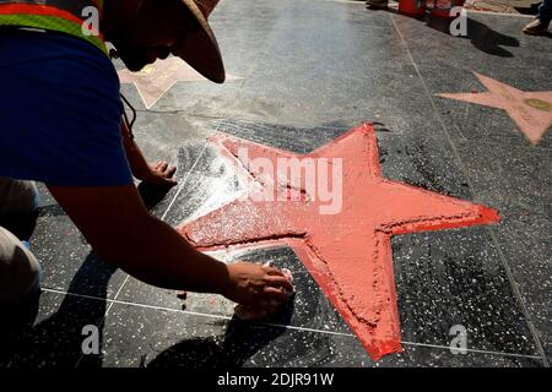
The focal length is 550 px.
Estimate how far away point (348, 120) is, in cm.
182.8
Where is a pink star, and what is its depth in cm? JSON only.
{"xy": [337, 232], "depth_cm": 136.3}
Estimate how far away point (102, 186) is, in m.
0.857
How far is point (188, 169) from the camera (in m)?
1.577
